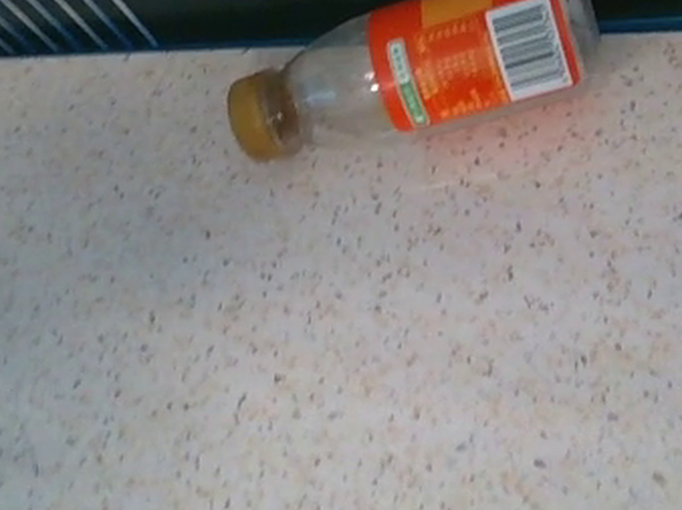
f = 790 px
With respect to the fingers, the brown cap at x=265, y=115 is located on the left.
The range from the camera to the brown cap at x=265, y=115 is 342 millimetres.
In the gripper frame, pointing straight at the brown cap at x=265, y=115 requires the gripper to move down.
